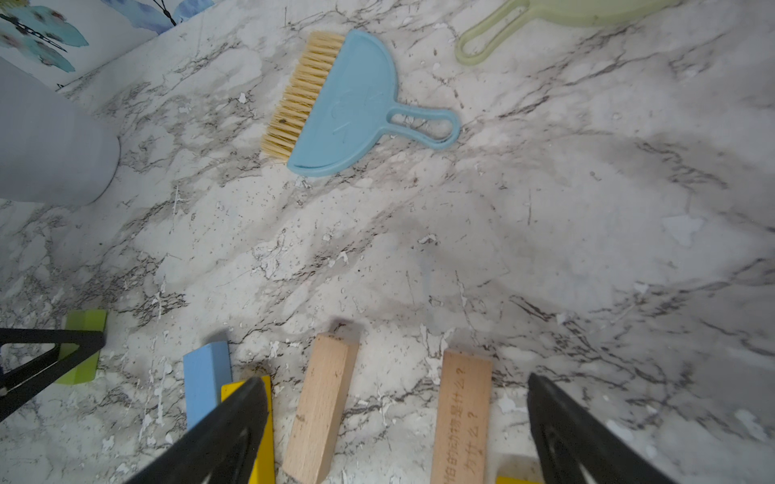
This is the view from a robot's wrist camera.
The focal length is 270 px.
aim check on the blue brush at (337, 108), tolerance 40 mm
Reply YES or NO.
NO.

